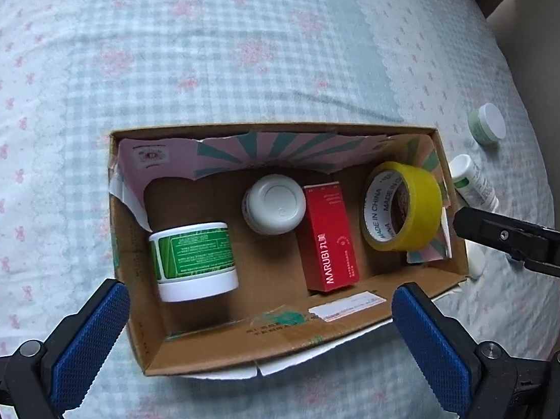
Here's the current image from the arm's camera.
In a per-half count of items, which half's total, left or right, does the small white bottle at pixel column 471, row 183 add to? right
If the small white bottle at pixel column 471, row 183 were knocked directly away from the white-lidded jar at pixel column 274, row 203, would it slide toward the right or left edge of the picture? right
